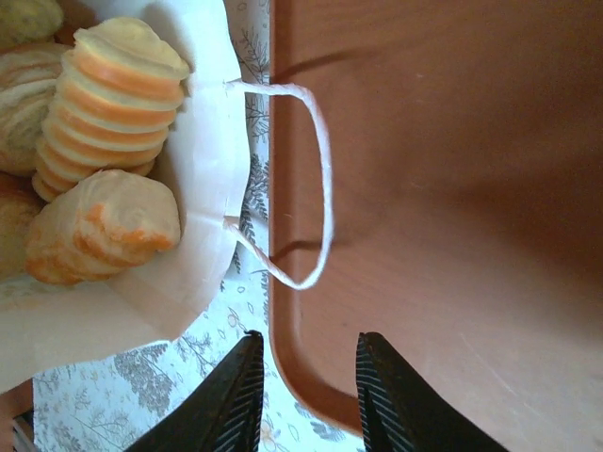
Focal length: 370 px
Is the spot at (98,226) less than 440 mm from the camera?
Yes.
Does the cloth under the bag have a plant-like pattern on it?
Yes, it's printed with leafy, floral designs.
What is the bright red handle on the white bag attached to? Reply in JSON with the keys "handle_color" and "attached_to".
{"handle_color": "white, not red", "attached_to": "the rim of the white bag"}
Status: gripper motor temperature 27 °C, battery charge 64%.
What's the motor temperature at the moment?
The gripper motor is at 27 °C.
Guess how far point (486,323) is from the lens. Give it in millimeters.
The depth is 129 mm.
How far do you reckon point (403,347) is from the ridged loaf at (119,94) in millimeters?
I get 179 mm.
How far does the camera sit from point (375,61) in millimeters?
151 mm, roughly.
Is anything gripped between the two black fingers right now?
No, nothing.
